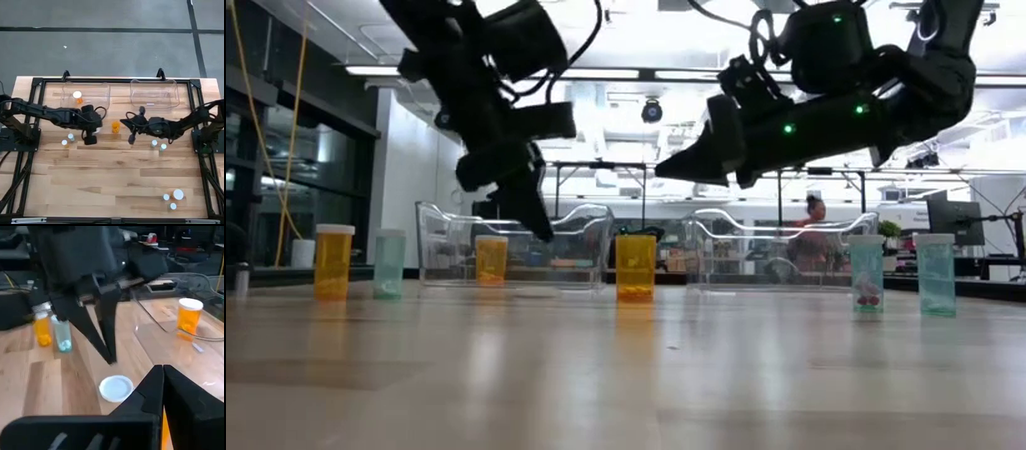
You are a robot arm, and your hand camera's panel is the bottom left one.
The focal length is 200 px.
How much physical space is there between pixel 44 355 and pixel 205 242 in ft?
7.244

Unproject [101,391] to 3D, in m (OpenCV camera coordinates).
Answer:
(-0.013, 0.070, 0.271)

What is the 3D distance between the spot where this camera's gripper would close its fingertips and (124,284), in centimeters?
15.0

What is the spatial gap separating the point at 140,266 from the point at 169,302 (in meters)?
0.334

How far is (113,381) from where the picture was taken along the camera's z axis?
28.7cm

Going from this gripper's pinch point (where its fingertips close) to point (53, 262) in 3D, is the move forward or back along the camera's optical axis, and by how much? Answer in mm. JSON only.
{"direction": "forward", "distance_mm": 80}

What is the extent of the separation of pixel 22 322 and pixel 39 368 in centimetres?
12.9

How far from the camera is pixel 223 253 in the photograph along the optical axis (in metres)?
2.114

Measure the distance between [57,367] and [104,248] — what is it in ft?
0.652

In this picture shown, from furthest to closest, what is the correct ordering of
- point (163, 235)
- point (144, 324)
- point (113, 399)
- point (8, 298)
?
1. point (163, 235)
2. point (144, 324)
3. point (113, 399)
4. point (8, 298)

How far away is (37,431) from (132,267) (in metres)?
0.214

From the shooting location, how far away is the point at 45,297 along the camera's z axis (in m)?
0.202

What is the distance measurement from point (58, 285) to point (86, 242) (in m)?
0.047

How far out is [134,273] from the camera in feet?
0.749

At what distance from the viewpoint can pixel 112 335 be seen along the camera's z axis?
239mm

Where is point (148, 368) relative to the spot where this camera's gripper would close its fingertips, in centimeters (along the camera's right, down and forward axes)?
(2.7, 2.9, 20.0)

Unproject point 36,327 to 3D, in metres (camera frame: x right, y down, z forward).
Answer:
(-0.120, -0.017, 0.356)

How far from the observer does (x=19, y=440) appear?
0.040 metres

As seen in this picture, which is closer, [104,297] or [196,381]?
[104,297]

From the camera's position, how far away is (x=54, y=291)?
0.206 meters

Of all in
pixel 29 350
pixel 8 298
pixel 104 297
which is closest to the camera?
pixel 8 298

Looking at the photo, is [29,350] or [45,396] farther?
[29,350]

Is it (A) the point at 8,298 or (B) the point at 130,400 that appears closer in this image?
(B) the point at 130,400

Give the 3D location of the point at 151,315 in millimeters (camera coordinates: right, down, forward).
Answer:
(91, -51, 463)

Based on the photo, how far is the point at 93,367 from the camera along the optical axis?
31.7 centimetres

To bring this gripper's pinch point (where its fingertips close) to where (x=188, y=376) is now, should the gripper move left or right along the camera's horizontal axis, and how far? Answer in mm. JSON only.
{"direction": "right", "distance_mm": 83}

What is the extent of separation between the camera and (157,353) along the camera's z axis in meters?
0.338
